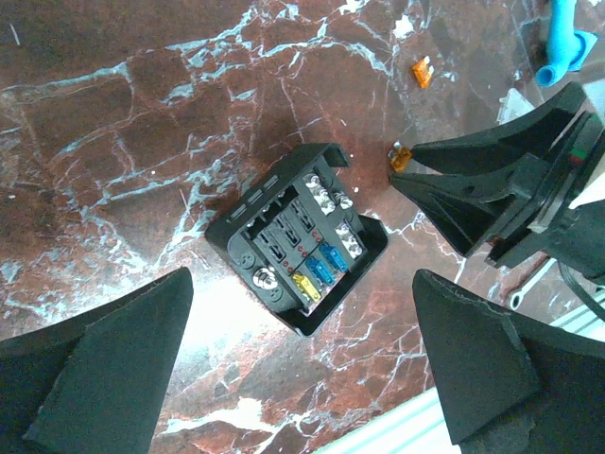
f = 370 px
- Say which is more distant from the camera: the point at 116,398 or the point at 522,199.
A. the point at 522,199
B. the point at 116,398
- A
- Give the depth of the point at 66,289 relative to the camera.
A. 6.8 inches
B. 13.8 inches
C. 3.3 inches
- A
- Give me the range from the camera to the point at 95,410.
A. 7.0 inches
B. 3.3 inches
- B
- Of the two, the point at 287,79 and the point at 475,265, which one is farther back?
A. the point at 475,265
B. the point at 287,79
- A
